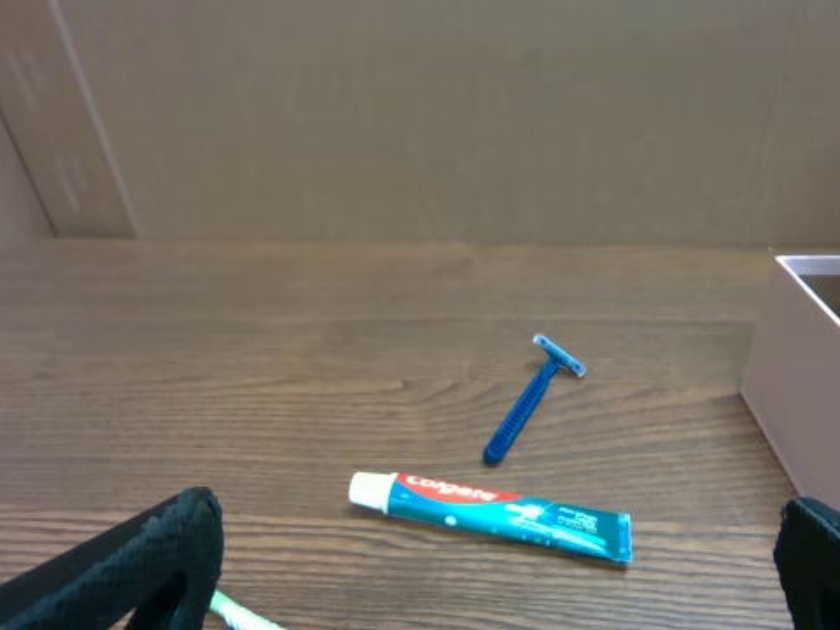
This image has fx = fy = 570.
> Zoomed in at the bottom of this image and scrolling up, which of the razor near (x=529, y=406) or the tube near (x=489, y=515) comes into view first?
The tube.
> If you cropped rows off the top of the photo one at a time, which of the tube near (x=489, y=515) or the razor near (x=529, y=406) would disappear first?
The razor.
